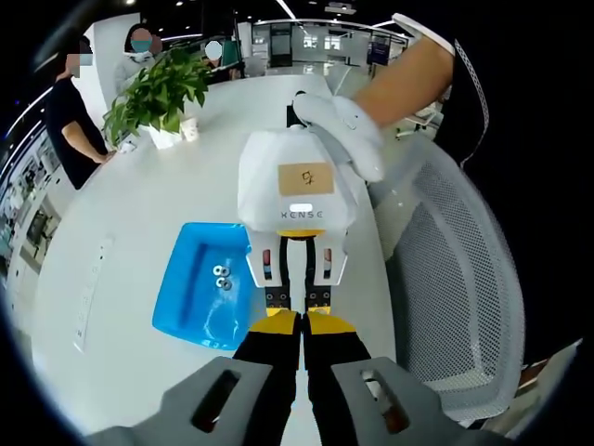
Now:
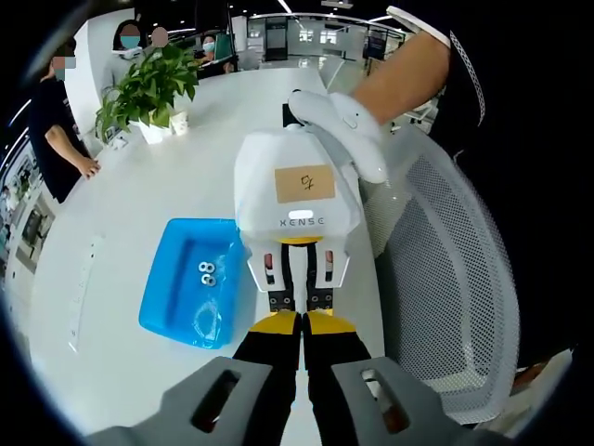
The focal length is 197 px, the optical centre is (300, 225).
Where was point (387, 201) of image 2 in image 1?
[395, 206]
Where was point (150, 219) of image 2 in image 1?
[162, 223]
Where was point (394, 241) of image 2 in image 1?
[403, 245]
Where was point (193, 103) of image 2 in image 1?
[203, 109]
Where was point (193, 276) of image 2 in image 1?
[207, 279]
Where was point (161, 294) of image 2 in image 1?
[174, 296]
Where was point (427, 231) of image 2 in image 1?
[435, 235]
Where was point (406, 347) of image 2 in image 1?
[415, 347]
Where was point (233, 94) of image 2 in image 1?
[241, 100]
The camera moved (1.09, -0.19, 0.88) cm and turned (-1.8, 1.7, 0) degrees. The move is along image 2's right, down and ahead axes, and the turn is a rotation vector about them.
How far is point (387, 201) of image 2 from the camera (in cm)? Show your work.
Match in image 1: (395, 206)
Lens distortion: too large to triangulate
Estimated depth: about 33.7 cm
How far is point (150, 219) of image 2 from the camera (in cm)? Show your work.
Match in image 1: (162, 223)
Lens distortion: too large to triangulate
Estimated depth: about 31.5 cm
